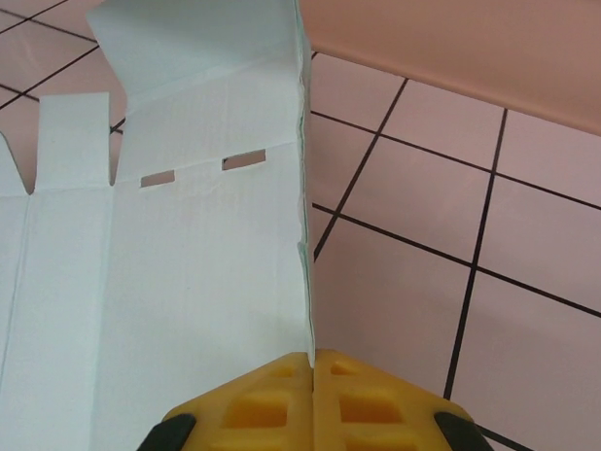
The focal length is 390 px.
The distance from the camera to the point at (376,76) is 39 centimeters.
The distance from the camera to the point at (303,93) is 14 centimeters.
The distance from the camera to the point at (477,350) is 22 centimeters.
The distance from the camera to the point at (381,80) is 39 centimeters.
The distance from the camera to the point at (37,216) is 17 centimeters.
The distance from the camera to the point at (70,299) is 16 centimeters.
